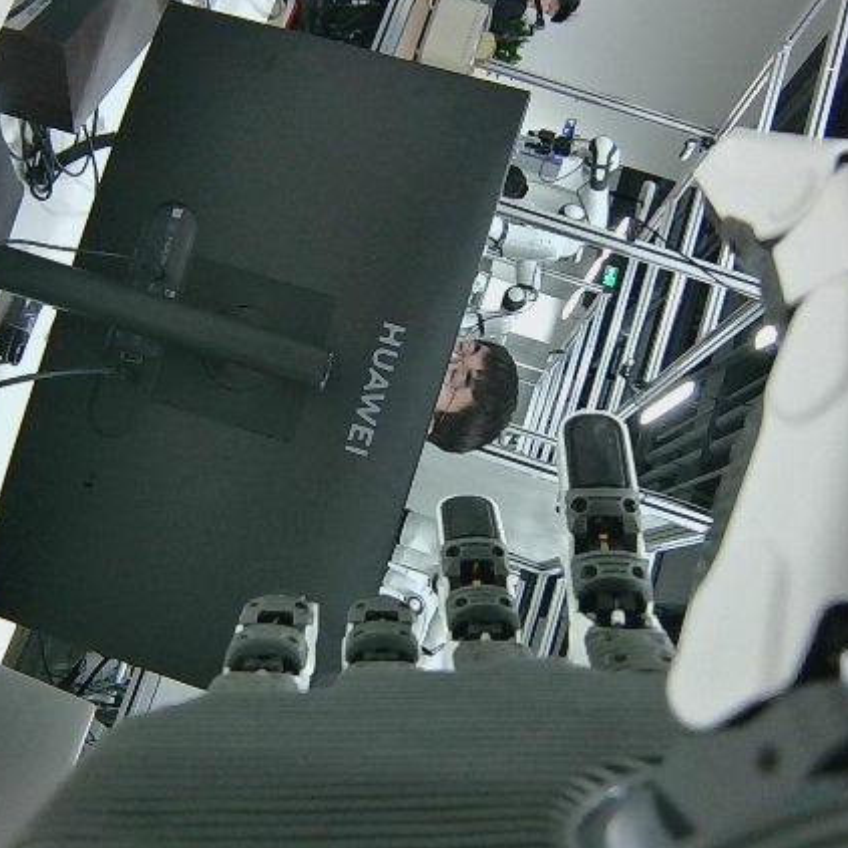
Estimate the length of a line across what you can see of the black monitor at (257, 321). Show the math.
Physical size: about 52.7 cm
Endpoints: (153, 668), (340, 45)
Size in pixels = sqrt((340 - 153)^2 + (668 - 45)^2) = 650 px
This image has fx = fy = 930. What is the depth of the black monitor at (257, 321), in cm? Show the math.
Depth = focal length * physical size / size in pixels = 930 * 52.7 / 650 = 75.4 cm
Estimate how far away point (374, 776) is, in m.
0.095
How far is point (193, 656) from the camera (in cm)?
72.9
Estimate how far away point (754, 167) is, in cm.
11.1
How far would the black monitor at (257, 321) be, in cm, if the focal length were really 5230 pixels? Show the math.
Depth = focal length * physical size / size in pixels = 5230 * 52.7 / 650 = 424.0 cm
